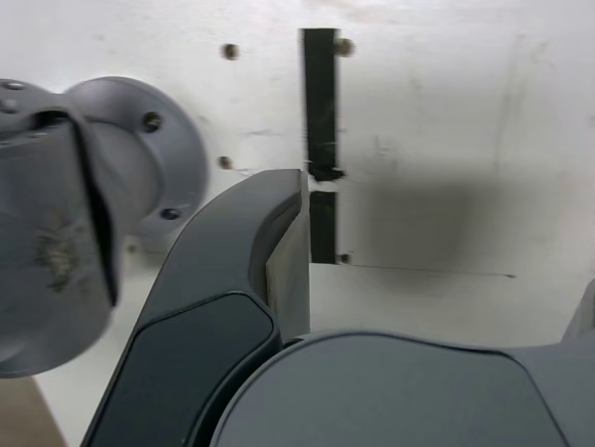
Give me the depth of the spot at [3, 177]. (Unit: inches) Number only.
5.4
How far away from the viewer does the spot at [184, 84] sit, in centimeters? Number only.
23.3
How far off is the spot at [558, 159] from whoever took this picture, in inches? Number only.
8.8
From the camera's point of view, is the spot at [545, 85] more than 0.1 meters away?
yes
